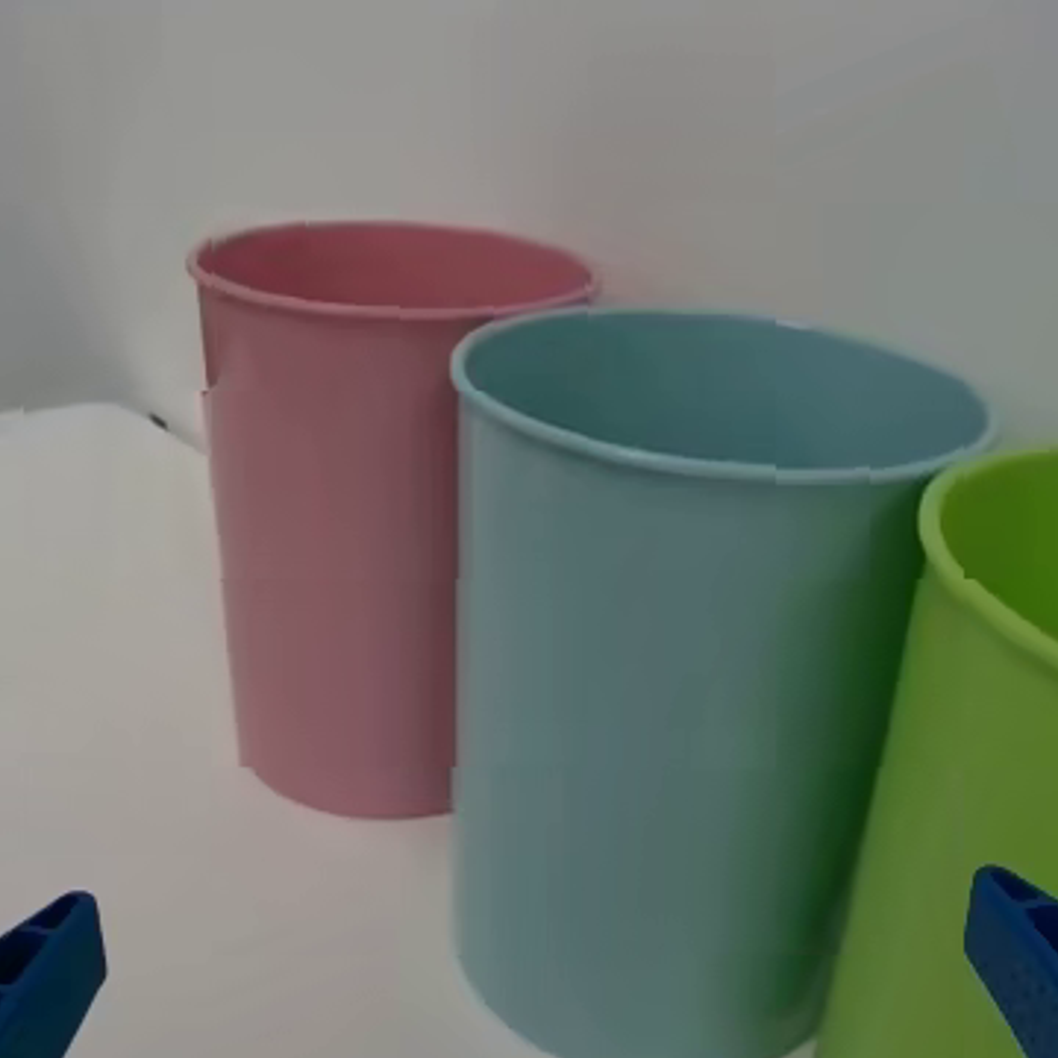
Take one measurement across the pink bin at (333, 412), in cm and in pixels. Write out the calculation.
Actual size ≈ 26.5 cm
Opposite edges: (392, 224), (392, 815)
Size in the image = 815 - 224 = 591 px
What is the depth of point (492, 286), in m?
0.525
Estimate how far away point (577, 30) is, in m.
0.483
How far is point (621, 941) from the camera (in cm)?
36.4
